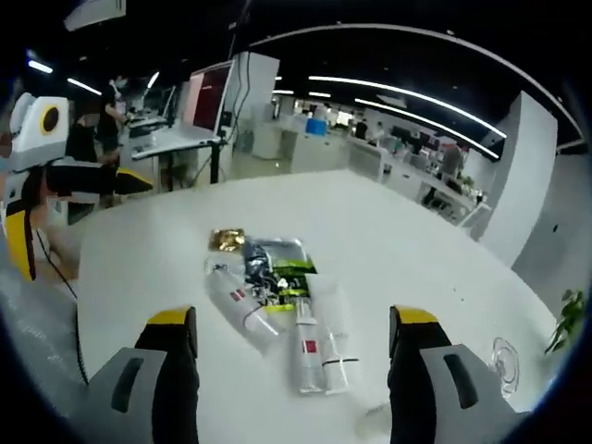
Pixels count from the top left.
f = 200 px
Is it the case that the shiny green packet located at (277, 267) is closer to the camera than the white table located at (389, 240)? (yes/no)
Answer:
Yes.
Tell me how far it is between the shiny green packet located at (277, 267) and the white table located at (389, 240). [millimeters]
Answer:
Approximately 318 millimeters.
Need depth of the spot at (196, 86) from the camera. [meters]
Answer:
Approximately 0.534 meters.
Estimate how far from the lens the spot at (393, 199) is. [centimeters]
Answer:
Approximately 80.3 centimeters.
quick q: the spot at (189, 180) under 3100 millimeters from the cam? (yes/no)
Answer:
Yes.
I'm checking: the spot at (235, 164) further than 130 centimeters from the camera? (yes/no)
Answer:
Yes.
